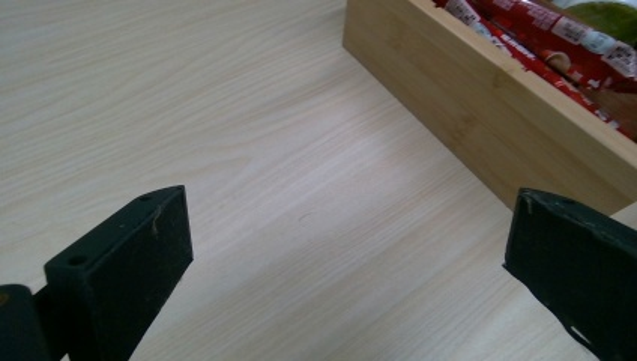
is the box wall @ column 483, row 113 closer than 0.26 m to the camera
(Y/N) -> Y
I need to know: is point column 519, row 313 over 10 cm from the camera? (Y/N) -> Y
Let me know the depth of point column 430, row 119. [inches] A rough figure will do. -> 10 in
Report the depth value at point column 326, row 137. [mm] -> 244 mm
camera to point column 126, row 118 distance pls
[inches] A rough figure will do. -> 10 in
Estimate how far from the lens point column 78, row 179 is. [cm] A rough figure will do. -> 22 cm
